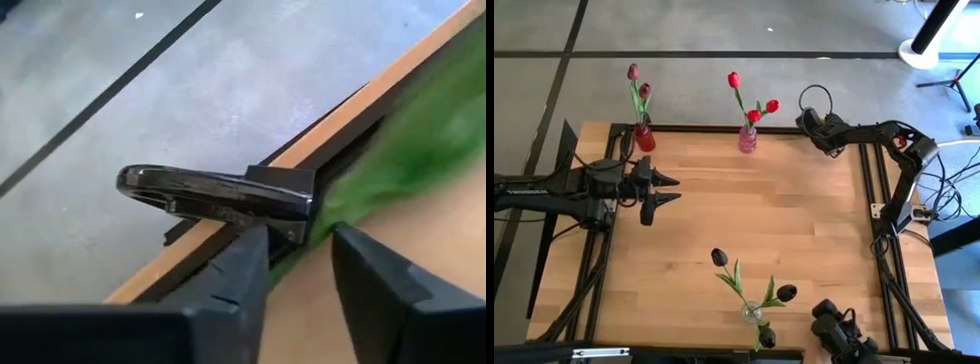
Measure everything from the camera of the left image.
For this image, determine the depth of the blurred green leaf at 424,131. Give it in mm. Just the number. 118
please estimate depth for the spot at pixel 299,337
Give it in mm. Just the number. 125
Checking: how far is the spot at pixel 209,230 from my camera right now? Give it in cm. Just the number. 13.1
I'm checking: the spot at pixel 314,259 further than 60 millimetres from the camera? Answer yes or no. yes
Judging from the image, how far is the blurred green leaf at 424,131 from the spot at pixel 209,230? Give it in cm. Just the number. 9.1
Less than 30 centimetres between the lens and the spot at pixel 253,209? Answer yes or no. yes
